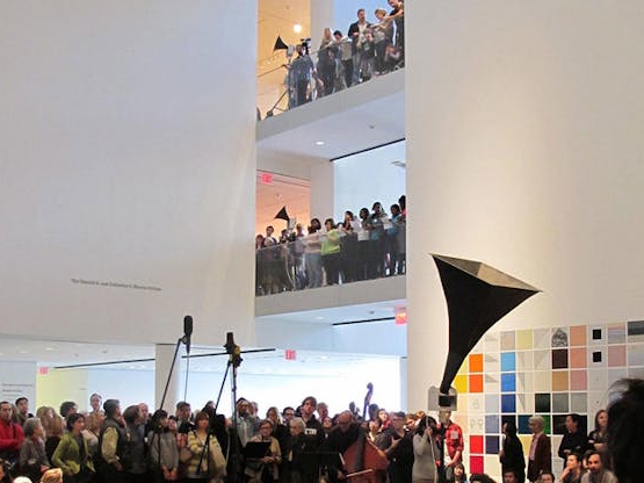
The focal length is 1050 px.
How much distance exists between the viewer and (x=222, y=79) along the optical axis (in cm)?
1793

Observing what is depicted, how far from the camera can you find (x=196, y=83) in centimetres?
1759

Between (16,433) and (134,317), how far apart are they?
5.08 m

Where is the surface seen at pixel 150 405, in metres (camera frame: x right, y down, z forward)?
(-4.97, 4.76, 30.44)

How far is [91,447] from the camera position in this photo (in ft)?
36.9

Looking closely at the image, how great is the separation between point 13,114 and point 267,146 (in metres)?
4.82

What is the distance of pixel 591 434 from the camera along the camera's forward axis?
28.9ft

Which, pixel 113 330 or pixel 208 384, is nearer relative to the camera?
pixel 113 330

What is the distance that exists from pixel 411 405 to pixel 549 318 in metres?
1.92

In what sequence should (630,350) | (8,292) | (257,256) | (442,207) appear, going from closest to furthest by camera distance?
(630,350) → (442,207) → (8,292) → (257,256)

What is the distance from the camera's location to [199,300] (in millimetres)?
17421

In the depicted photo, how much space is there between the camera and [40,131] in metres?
15.8

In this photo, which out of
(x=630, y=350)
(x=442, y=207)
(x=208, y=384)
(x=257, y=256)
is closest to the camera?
(x=630, y=350)

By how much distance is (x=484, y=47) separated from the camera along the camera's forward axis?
10.1m

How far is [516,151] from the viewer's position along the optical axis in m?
9.64

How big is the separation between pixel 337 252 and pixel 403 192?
4.43 meters

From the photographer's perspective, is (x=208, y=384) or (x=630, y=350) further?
(x=208, y=384)

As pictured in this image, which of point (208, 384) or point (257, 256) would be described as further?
point (208, 384)

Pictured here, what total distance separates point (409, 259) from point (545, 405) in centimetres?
218

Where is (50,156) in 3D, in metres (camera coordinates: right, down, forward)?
(-4.11, -1.29, 15.91)

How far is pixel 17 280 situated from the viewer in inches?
612

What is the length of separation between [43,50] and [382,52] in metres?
5.15

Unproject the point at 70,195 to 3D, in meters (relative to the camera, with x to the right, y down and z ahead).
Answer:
(-3.86, -0.70, 16.12)
